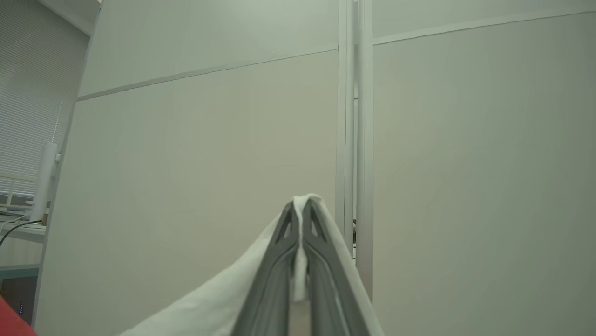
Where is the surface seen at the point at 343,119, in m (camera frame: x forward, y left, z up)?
(0.476, -0.097, 0.139)

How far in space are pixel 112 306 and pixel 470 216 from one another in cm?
80.6

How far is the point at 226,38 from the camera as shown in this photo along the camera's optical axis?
604 millimetres

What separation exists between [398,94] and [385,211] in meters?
0.246

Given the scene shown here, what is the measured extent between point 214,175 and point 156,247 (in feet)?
0.728

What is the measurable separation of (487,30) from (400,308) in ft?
1.821

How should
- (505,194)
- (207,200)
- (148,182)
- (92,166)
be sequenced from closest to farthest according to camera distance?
(505,194) < (207,200) < (148,182) < (92,166)

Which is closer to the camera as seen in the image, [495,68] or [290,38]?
[495,68]

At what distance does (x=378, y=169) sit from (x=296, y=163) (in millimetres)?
166

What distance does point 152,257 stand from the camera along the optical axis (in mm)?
536

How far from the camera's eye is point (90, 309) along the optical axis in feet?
1.862

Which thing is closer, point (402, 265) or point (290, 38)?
point (402, 265)

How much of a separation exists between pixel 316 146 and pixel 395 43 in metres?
0.291

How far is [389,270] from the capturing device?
0.431 meters

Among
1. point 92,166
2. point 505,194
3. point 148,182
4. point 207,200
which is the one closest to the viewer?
point 505,194

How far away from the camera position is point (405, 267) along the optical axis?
42.2 centimetres

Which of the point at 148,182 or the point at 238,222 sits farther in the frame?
the point at 148,182

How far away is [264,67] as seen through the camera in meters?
0.546

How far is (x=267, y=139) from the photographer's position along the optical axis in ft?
1.656

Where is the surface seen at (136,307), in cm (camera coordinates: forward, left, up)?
(53.0, 37.5, -28.3)

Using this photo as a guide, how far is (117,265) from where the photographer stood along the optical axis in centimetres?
56.3

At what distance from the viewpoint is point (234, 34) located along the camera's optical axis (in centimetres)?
59.8

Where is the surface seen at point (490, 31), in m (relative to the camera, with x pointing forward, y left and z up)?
(0.424, -0.375, 0.300)
